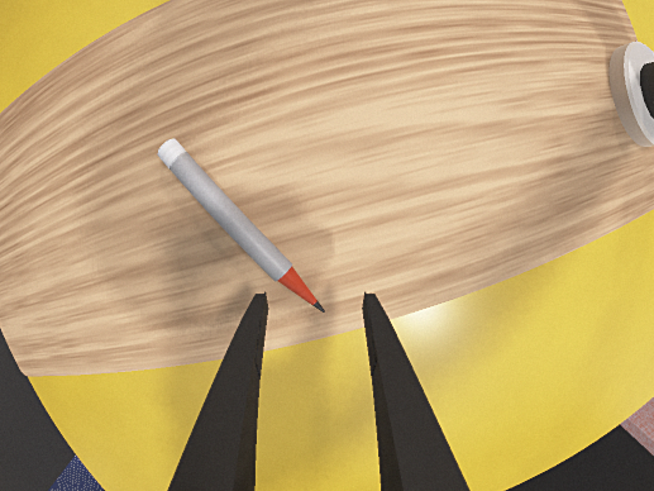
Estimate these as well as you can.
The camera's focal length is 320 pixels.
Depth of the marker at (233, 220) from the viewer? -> 15.8 cm
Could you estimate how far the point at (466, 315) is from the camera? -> 18.7 cm
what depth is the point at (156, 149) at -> 16.1 cm
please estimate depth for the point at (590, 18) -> 14.2 cm
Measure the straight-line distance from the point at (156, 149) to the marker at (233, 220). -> 6.7 cm
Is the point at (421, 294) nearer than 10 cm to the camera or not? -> no
